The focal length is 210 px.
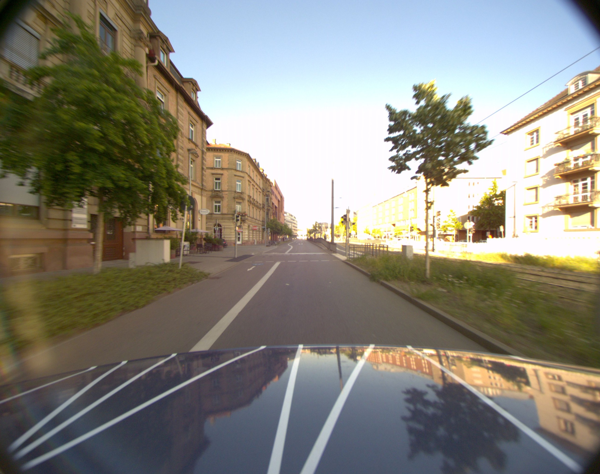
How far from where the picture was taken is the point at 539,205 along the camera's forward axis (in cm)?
2287

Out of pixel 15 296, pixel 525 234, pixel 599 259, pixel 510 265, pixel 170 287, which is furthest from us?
pixel 525 234

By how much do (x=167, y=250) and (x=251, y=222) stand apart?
31714 mm

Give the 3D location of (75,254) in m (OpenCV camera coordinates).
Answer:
(-9.92, 0.68, 9.24)

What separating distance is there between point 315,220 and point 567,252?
4452cm

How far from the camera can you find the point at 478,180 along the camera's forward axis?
163ft

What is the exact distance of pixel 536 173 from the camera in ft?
76.8

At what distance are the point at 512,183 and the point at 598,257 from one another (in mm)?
20492

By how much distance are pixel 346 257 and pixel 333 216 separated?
782 centimetres

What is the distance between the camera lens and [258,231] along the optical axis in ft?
152

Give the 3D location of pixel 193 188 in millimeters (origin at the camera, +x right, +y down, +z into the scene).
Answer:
(-9928, -4649, 19393)

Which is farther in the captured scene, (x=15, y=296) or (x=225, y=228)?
(x=225, y=228)

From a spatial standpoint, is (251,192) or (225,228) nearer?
(225,228)

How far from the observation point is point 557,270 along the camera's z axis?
10.2 m

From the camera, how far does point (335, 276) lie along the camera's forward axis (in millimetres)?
8702

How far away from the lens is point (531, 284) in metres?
7.63

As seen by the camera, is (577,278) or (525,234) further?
(525,234)

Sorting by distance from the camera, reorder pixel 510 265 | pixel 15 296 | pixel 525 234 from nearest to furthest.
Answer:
1. pixel 15 296
2. pixel 510 265
3. pixel 525 234

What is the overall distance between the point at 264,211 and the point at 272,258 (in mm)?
37982

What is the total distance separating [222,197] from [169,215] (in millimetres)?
28421

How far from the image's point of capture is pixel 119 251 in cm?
1224

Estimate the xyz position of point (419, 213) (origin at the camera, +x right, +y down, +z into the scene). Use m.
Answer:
(34.77, -7.49, 62.12)

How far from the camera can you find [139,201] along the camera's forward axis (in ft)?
22.5
